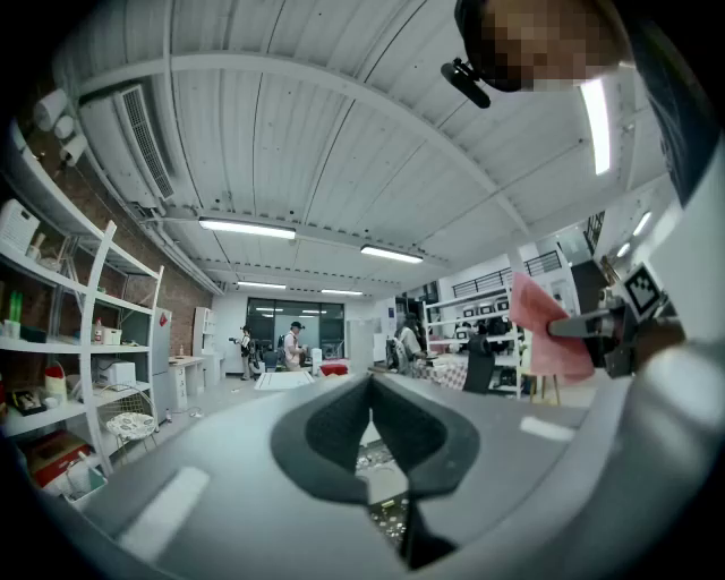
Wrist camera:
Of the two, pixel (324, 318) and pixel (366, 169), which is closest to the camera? Pixel (366, 169).
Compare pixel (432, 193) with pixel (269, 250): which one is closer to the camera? Pixel (432, 193).
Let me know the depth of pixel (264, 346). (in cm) Approximately 469 centimetres.
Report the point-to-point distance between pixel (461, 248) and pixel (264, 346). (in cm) Approximately 600 centimetres.
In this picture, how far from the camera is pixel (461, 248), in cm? Approximately 337 centimetres.
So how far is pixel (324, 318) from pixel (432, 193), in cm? Approximately 485 centimetres.
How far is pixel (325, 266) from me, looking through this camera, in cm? Approximately 400 centimetres.
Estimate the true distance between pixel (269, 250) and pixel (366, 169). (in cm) Approximately 250 centimetres.
